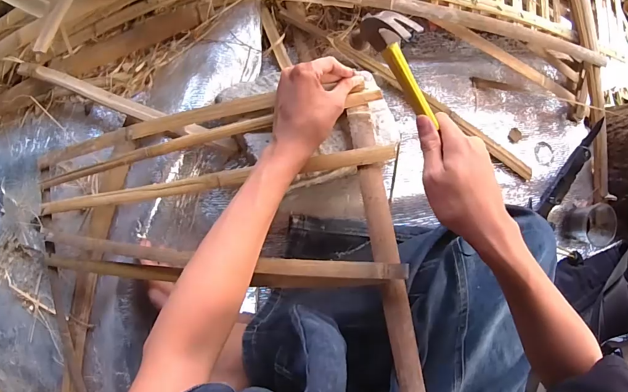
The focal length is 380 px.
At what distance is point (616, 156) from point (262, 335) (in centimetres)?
64.5

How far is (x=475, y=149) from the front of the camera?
326 millimetres

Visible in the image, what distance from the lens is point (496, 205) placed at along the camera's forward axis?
0.315 metres

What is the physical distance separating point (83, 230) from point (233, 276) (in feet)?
1.100

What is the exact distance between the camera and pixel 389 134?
472mm

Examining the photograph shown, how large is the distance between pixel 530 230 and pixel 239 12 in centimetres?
56.4

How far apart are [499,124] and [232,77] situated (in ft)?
1.434

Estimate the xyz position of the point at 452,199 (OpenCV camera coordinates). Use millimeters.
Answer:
(121, 4, 319)

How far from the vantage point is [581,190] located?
554 mm

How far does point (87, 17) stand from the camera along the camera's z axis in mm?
528

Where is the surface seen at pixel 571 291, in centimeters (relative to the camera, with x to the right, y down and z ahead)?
(38.9, 16.0, 47.2)

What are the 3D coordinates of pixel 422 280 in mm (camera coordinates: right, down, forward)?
(132, 107, 448)

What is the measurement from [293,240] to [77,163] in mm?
371

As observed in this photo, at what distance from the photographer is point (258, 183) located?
0.375 metres

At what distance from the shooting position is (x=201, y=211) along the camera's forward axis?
53.4 centimetres

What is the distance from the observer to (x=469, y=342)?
16.06 inches

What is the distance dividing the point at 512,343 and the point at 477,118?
35.7 centimetres

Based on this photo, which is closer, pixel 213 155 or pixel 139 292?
pixel 139 292

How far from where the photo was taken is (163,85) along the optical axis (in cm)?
55.2
